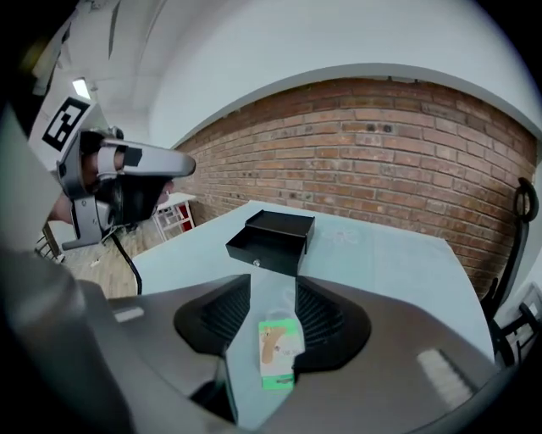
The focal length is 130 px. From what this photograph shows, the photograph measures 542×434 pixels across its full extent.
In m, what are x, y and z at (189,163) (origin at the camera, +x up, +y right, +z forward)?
(0.055, -0.094, 0.120)

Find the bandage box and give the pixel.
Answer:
(277, 351)

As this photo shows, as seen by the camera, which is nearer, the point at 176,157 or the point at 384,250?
the point at 176,157

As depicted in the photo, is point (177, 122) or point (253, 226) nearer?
point (253, 226)

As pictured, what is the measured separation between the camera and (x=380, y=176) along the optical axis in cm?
44.8

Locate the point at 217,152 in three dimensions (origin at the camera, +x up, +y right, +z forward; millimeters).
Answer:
(534, -503, 1006)

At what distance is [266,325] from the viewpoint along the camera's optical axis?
0.195m

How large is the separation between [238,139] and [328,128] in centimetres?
61.2

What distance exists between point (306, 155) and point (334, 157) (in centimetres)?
14.1

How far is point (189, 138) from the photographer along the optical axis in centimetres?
121.7

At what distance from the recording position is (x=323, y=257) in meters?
0.385

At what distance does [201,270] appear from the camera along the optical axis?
347 millimetres

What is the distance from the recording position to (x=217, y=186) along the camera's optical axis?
1.173 metres

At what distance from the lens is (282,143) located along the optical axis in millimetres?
656

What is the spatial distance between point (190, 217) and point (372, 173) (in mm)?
1661

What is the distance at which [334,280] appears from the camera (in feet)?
0.986

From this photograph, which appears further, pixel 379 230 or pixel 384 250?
pixel 379 230

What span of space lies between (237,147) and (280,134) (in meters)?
0.374
